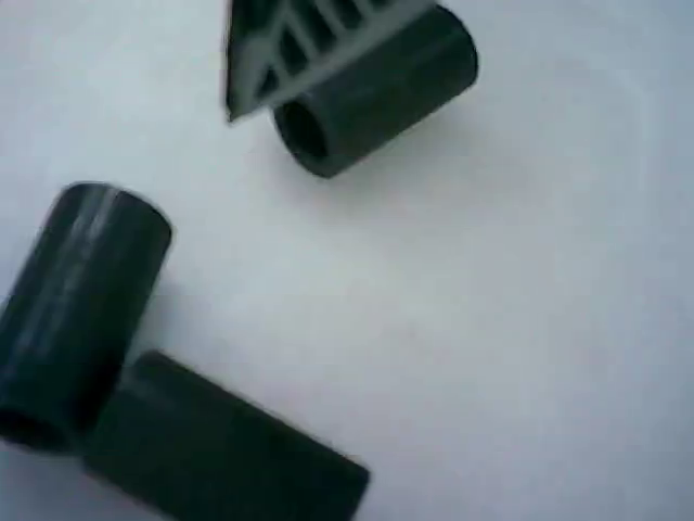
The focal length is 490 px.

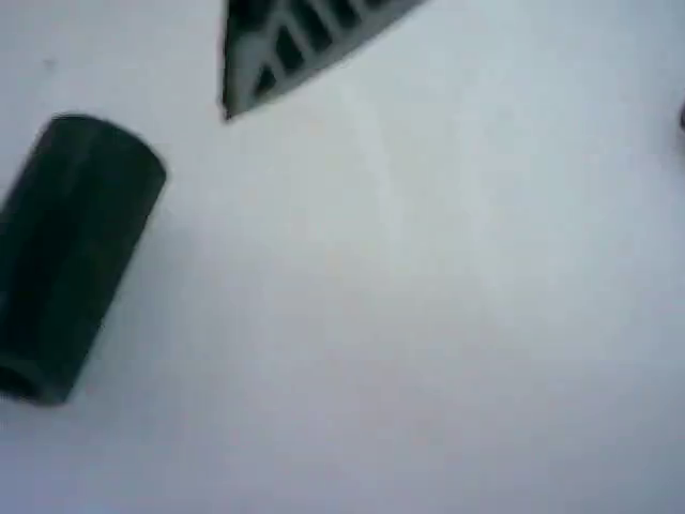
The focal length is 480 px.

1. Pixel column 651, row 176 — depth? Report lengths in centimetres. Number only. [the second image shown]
16
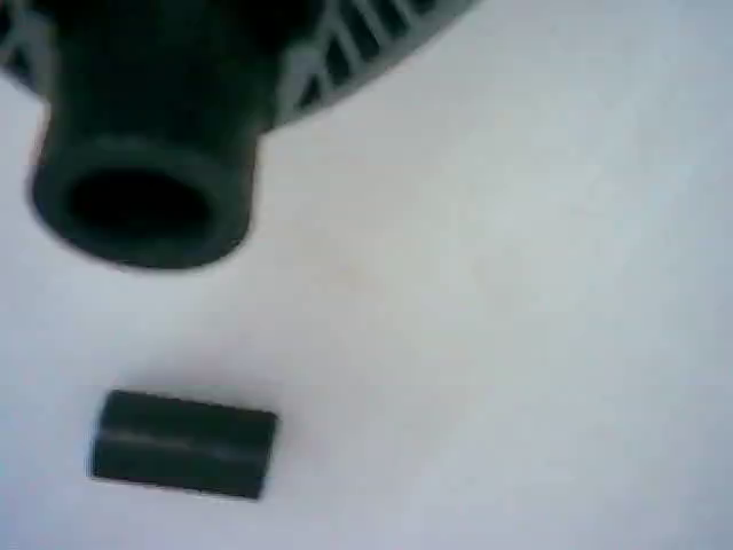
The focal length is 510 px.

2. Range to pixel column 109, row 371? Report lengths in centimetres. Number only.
22
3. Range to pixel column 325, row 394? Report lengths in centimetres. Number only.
22
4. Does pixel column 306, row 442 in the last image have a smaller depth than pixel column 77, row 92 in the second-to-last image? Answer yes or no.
no
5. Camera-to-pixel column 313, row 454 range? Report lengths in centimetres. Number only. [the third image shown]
21
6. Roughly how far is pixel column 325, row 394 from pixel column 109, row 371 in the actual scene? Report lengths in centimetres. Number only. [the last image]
9
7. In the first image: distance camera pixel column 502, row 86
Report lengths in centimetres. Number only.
17
